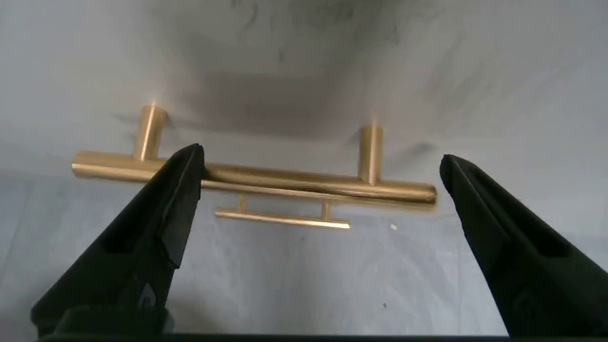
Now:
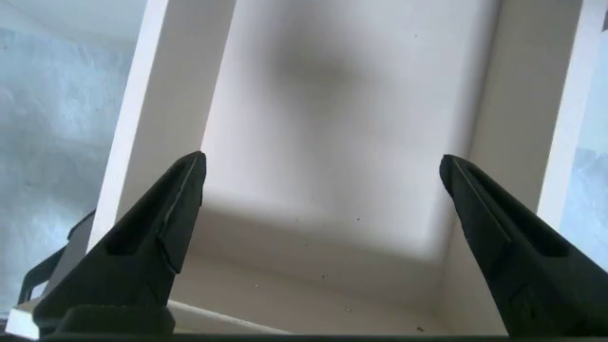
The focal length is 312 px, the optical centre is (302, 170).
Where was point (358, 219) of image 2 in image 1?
out of view
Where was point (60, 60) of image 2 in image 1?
out of view
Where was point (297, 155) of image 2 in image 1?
out of view
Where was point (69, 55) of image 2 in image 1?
out of view
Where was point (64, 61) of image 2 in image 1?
out of view
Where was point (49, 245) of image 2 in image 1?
out of view
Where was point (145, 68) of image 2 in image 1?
out of view
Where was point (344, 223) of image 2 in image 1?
out of view
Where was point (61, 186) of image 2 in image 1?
out of view
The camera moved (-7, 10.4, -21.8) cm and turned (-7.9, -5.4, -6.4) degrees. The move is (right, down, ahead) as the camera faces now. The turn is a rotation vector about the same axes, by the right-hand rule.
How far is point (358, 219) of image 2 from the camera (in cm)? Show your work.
Match in image 1: out of view, so can't triangulate
Estimated depth ≈ 38.7 cm
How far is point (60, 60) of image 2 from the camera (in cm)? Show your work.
Match in image 1: out of view, so can't triangulate
Estimated depth ≈ 80.4 cm
